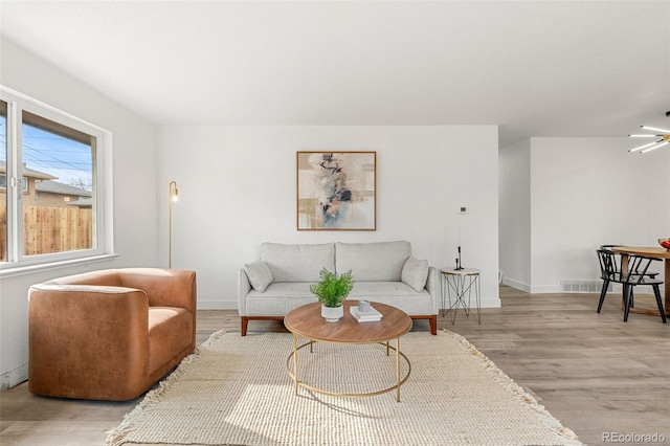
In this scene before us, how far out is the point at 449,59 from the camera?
2.44 metres

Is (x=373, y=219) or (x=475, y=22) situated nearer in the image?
(x=475, y=22)

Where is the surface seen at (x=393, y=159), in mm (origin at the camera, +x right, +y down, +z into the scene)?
(777, -847, 4234)

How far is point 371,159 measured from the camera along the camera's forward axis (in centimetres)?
420

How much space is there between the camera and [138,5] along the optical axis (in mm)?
1821

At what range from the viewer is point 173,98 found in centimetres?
325

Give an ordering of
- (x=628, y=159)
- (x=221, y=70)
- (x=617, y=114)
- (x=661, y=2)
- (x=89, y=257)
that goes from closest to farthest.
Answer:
(x=661, y=2)
(x=221, y=70)
(x=89, y=257)
(x=617, y=114)
(x=628, y=159)

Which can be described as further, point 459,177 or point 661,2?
point 459,177

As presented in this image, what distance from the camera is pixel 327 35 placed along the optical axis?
2.11 meters

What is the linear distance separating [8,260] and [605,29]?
177 inches

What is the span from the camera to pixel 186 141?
4211 millimetres

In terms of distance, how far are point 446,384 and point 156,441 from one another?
180cm

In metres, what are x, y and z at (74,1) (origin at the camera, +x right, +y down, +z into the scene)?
(-1.48, -1.26, 1.80)

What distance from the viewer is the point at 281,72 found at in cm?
267

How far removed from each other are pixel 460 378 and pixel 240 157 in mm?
3517

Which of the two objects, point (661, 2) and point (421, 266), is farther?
point (421, 266)

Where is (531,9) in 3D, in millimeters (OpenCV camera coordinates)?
(1159, -1258, 1870)

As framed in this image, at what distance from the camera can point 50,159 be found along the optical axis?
9.04 feet

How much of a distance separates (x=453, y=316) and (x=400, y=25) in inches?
126

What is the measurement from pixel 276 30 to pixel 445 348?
285cm

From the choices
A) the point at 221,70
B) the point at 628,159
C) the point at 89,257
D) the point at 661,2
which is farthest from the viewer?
the point at 628,159

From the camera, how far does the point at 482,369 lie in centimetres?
244

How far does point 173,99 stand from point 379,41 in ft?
7.44
